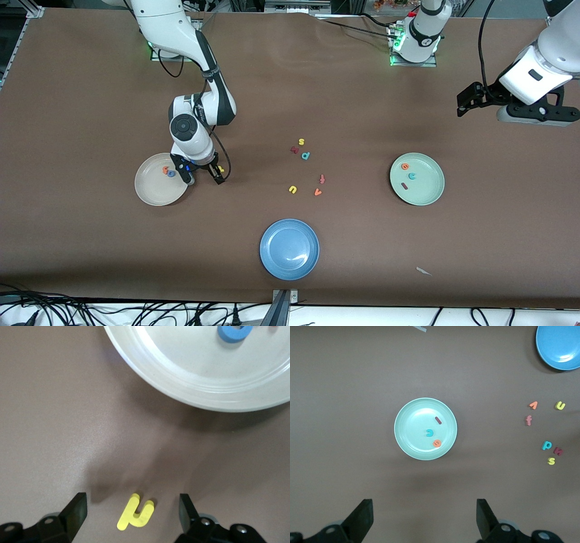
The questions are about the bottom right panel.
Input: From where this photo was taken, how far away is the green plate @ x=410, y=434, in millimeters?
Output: Approximately 570 mm.
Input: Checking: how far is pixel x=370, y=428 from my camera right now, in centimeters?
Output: Approximately 57.3 cm.
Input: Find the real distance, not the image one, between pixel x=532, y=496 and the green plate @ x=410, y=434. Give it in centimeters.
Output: Approximately 47.8 cm.
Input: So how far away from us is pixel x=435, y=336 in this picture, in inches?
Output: Approximately 21.3 in.
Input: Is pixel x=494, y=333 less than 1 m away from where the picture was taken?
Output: Yes.
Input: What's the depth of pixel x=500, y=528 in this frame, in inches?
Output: Approximately 4.1 in.
